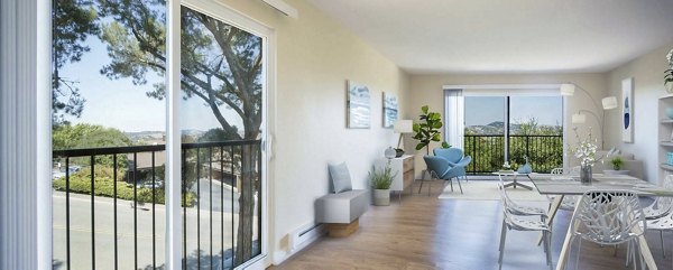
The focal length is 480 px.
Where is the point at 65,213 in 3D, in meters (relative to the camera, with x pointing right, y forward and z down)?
(-1.16, 2.07, 0.34)

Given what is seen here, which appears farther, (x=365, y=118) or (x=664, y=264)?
(x=365, y=118)

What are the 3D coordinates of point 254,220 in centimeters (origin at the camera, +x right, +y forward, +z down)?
(-63, 371, 65)

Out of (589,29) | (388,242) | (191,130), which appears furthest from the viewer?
(589,29)

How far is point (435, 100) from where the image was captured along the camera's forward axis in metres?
10.7

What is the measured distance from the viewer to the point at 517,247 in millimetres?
4430

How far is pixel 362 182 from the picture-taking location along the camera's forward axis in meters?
6.64

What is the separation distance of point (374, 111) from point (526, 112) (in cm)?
567

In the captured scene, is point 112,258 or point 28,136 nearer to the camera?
point 28,136

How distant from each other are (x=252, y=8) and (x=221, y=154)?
1.11 metres

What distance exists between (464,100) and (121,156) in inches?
388

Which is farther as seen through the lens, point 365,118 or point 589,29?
point 365,118

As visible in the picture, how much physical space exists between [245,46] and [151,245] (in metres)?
1.59

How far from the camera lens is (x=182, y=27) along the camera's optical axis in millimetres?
2816

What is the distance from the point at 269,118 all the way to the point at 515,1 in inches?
100

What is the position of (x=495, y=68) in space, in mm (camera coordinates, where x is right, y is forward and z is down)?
(3122, 9516, -1302)

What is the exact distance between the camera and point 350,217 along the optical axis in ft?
15.5

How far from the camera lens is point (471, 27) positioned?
563cm

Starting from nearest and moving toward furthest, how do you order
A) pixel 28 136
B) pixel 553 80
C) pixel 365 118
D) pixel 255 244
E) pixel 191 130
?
pixel 28 136, pixel 191 130, pixel 255 244, pixel 365 118, pixel 553 80

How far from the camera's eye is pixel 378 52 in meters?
7.53

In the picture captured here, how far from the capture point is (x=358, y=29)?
19.4 ft

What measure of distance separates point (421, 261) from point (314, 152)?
154 centimetres

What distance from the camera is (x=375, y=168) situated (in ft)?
23.9
